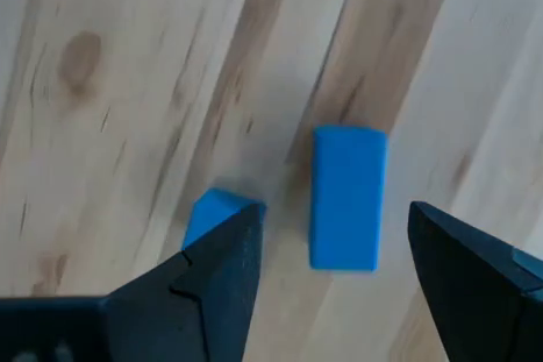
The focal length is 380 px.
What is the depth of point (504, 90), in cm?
18.6
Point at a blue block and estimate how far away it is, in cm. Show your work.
Position in the image: (349, 153)
Edges: (342, 269), (351, 127)
Size in pixels = √((351 - 342)² + (269 - 127)²) = 142 px
Real size ≈ 6.2 cm
Distance = focal length · real size / size in pixels = 380 · 6.2 / 142 = 16.6 cm
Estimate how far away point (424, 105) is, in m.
0.186
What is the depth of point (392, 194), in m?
0.192
